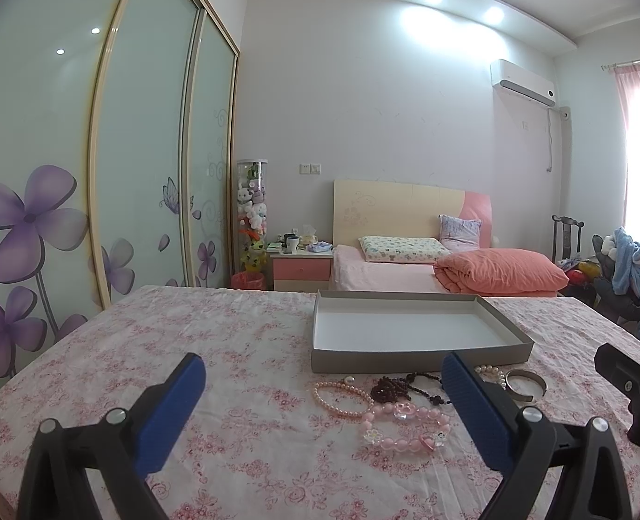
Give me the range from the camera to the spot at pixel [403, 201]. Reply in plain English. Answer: In camera coordinates, the spot at pixel [403, 201] has a depth of 2285 millimeters.
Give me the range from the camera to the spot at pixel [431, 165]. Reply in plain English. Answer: In camera coordinates, the spot at pixel [431, 165] has a depth of 2282 millimeters.
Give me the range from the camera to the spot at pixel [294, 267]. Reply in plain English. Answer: In camera coordinates, the spot at pixel [294, 267] has a depth of 2111 millimeters.
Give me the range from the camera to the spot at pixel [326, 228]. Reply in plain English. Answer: In camera coordinates, the spot at pixel [326, 228] has a depth of 2406 millimeters.
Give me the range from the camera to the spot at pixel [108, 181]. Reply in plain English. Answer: In camera coordinates, the spot at pixel [108, 181] has a depth of 837 millimeters.
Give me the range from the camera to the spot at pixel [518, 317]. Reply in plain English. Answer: In camera coordinates, the spot at pixel [518, 317] has a depth of 468 millimeters.
